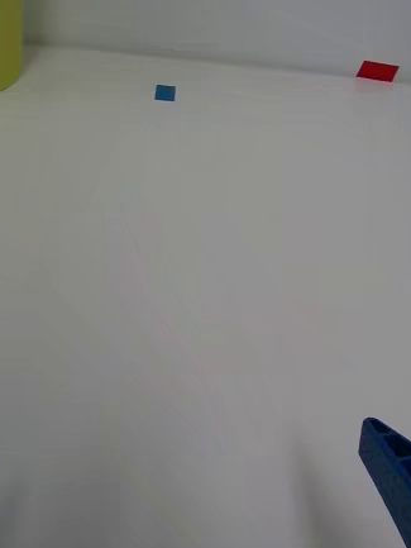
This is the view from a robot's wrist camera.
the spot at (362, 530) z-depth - 18.3 cm
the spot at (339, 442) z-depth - 21.1 cm
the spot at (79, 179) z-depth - 34.9 cm
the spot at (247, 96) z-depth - 50.2 cm
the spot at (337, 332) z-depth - 26.3 cm
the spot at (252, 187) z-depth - 36.8 cm
